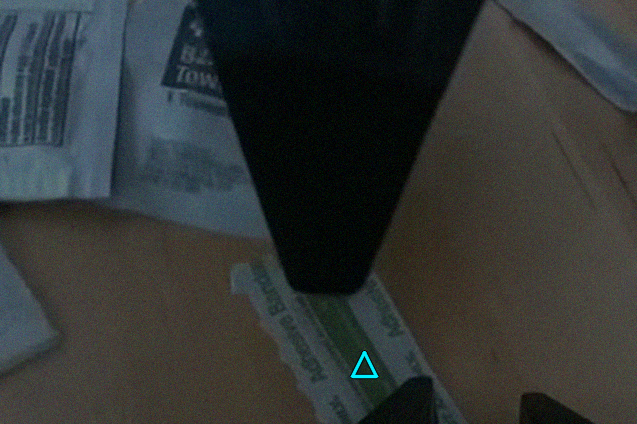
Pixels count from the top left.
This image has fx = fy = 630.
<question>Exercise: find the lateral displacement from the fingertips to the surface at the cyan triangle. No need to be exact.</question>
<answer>18 millimetres left.</answer>
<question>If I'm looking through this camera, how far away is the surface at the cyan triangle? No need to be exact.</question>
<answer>108 millimetres.</answer>
